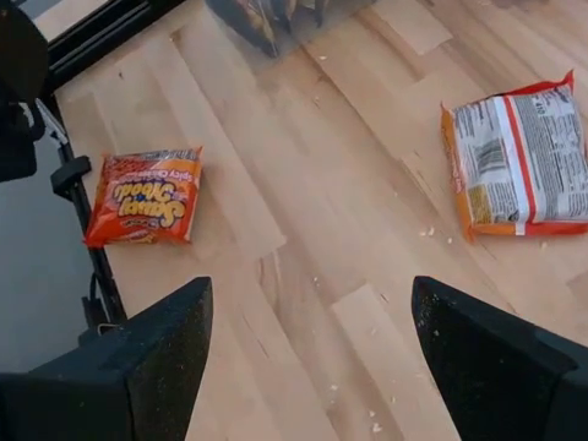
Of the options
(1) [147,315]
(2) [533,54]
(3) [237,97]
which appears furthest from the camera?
(3) [237,97]

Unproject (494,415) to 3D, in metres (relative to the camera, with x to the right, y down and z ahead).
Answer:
(0.037, 0.036, 0.074)

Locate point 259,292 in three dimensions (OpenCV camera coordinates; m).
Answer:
(-0.036, 0.073, 0.405)

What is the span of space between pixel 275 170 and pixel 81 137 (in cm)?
30.1

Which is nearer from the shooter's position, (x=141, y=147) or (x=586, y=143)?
(x=586, y=143)

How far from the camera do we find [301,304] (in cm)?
39.0

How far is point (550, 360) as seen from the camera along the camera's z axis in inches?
2.49

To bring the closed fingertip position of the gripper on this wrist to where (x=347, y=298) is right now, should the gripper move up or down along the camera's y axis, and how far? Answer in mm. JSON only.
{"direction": "down", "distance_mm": 55}

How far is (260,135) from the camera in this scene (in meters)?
0.47

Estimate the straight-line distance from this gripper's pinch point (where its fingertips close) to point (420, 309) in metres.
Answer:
0.03

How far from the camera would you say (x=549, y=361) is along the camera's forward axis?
2.48 inches

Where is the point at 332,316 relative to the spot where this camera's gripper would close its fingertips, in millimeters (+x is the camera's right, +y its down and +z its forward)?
(30, 72, 269)

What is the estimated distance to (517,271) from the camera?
0.35m

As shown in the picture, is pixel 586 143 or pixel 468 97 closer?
pixel 586 143

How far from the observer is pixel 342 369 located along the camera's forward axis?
0.36m

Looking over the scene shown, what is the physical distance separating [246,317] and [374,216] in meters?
0.16

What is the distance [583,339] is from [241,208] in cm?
33.2

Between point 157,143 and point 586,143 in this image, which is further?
point 157,143

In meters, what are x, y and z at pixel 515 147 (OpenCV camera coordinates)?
(0.191, -0.063, 0.350)

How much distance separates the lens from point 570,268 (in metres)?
0.34

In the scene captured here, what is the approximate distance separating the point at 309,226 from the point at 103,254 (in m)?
0.26

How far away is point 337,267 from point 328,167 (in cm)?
11.1

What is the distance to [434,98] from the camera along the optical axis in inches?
16.90

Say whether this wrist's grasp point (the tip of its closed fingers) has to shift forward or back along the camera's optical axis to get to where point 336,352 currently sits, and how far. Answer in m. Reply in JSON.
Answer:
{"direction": "forward", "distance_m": 0.257}

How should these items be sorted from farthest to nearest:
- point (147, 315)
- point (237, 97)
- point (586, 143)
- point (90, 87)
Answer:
1. point (90, 87)
2. point (237, 97)
3. point (586, 143)
4. point (147, 315)

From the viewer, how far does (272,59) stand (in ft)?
1.66

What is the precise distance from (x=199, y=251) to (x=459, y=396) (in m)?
0.38
